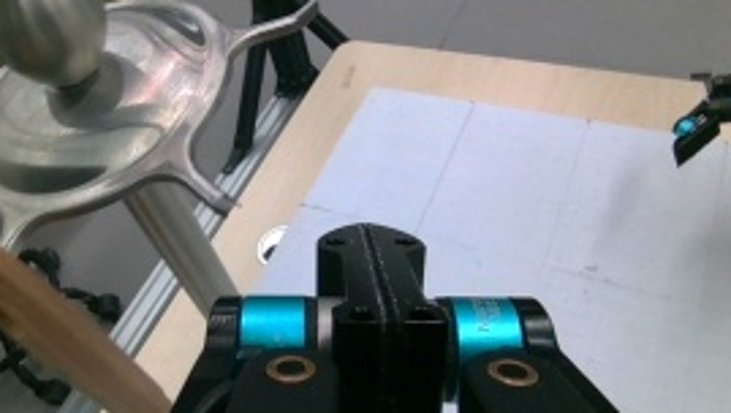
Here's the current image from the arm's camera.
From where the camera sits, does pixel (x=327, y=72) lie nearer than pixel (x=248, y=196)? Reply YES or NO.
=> NO
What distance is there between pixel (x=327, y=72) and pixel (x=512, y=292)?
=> ~41 cm
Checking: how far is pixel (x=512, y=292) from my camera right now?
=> ~54 cm
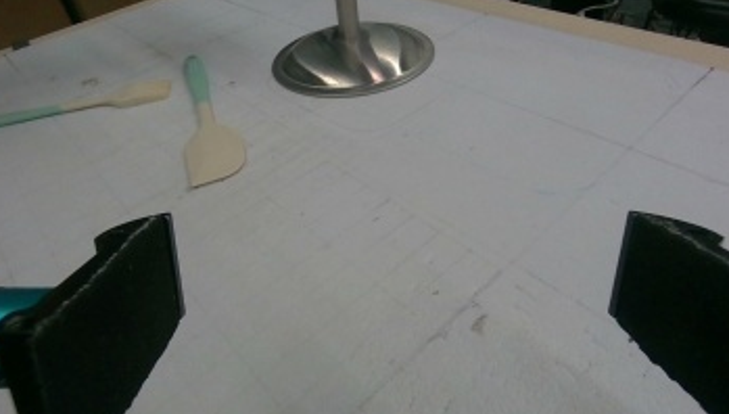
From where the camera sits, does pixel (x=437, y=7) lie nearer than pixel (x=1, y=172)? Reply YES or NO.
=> NO
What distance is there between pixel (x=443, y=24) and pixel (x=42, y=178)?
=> ~37 cm
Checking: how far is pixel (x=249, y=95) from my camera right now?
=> ~38 cm
